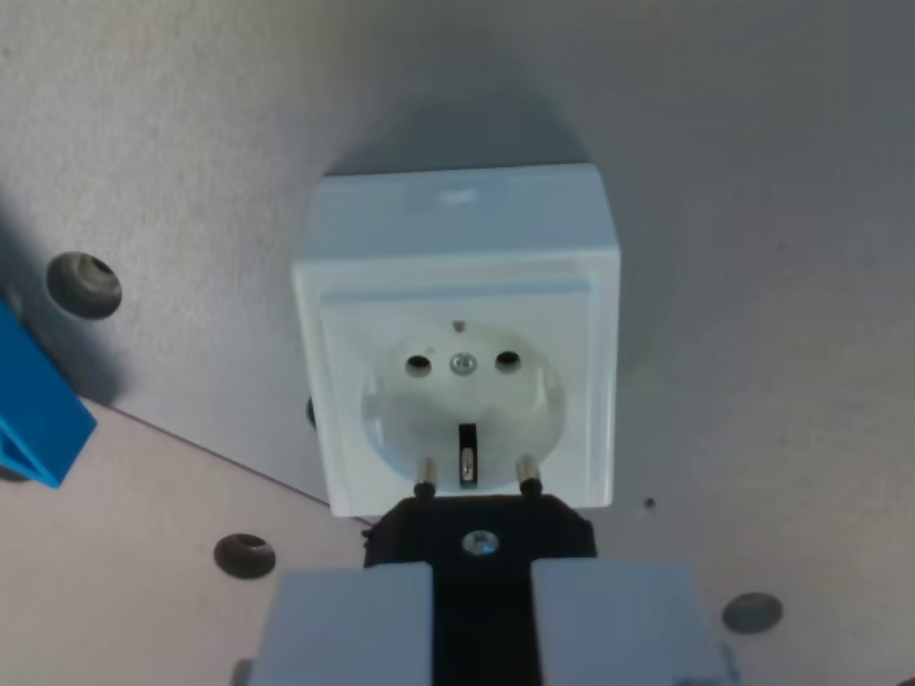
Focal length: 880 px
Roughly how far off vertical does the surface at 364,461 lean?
81 deg

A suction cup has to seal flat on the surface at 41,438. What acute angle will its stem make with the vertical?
90 deg

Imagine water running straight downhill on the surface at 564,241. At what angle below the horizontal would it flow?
86 deg

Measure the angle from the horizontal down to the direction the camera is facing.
60 deg

